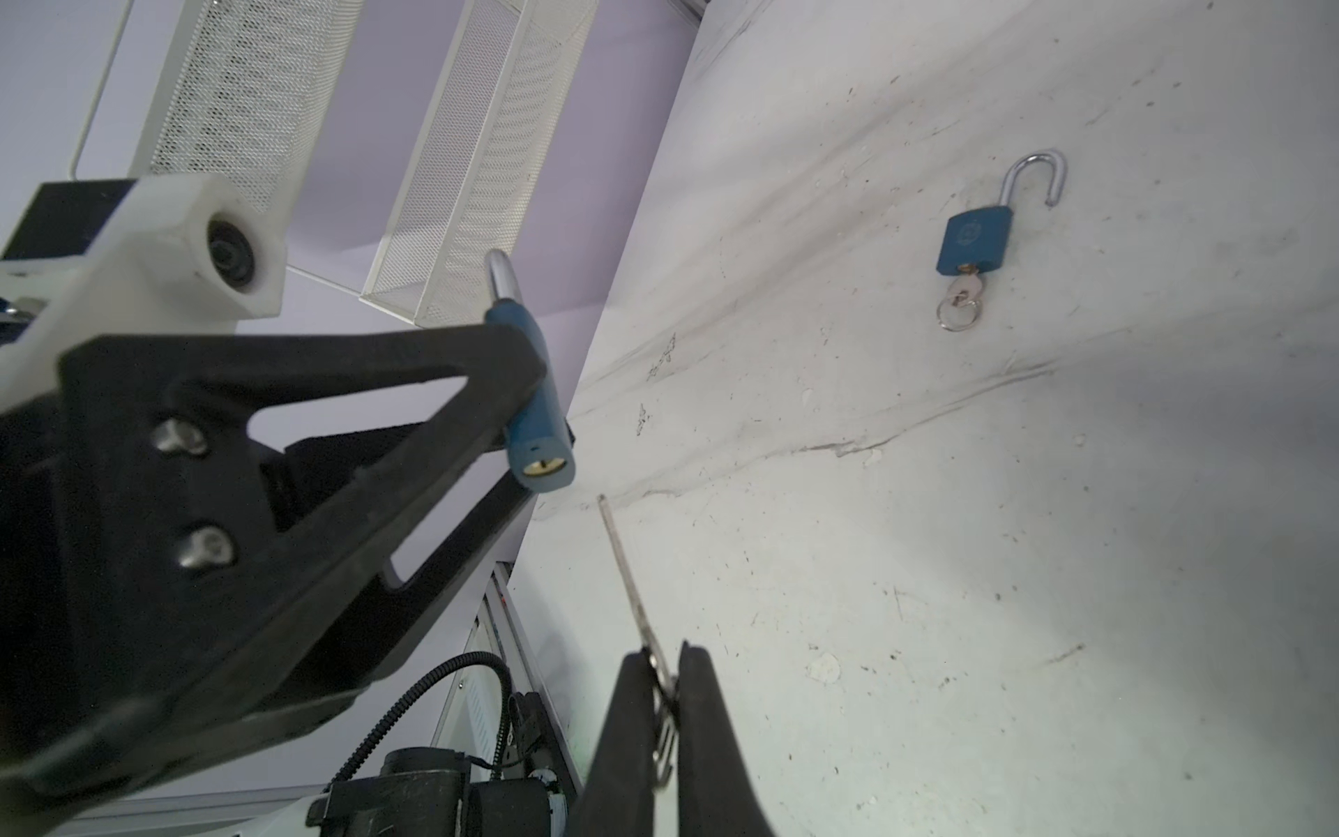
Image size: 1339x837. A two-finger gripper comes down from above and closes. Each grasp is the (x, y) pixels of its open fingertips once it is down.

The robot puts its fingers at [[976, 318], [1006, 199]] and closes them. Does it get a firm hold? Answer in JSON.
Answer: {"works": true}

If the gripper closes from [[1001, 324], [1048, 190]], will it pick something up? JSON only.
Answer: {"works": false, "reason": "misses"}

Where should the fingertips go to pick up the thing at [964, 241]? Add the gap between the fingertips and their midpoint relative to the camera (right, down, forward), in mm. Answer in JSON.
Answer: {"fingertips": [[921, 269], [1036, 250]], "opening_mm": 47, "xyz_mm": [140, -60, 210]}

